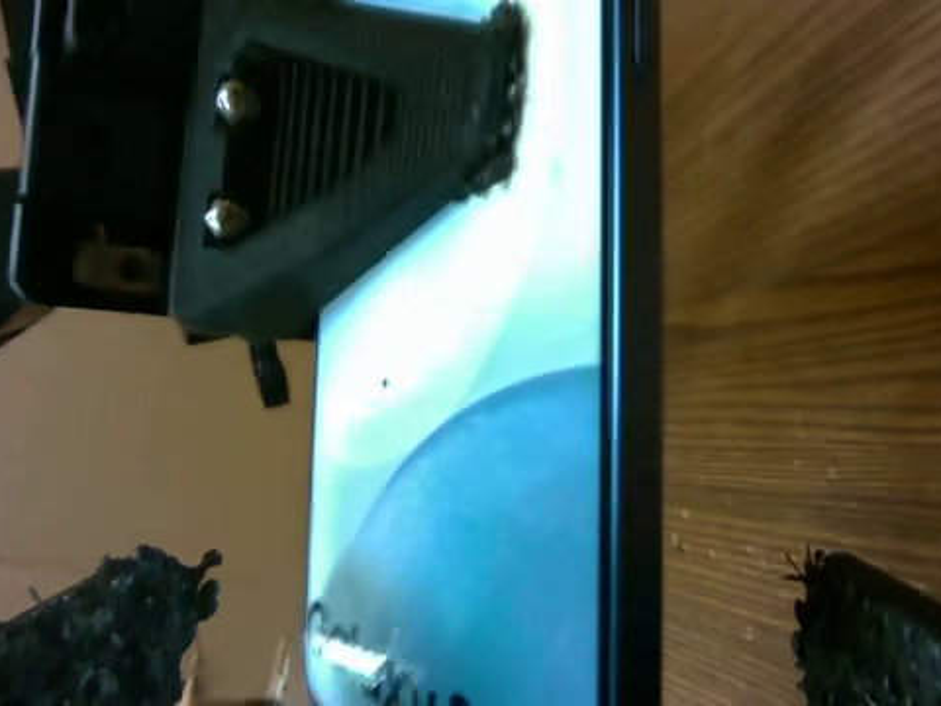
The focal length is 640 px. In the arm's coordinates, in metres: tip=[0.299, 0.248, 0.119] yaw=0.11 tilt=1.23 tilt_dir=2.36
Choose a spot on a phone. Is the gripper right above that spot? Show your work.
Phone: pixel (483, 565)
Where the gripper would land: (505, 584)
Offset right in the picture ≈ 0.018 m, ignoring height (the point only appears left of the landing spot because of the viewpoint)
Offset up in the picture ≈ 0.001 m
Picture right, in the arm's axes = (cos(yaw), sin(yaw)) = (cos(0.11), sin(0.11)) = (0.994, 0.110)
Picture up, in the arm's axes = (-sin(yaw), cos(yaw)) = (-0.110, 0.994)
Move = offset right × picture right + offset up × picture up = 0.018 × (0.994, 0.110) + 0.001 × (-0.110, 0.994) = (0.018, 0.003) m
New position = tip + move = (0.299, 0.248) + (0.018, 0.003) = (0.317, 0.251) m
Distance to move = √(0.018² + 0.003²) = 0.018 m
Lined up (within 0.02 m)? 0.018 < 0.02, so yes
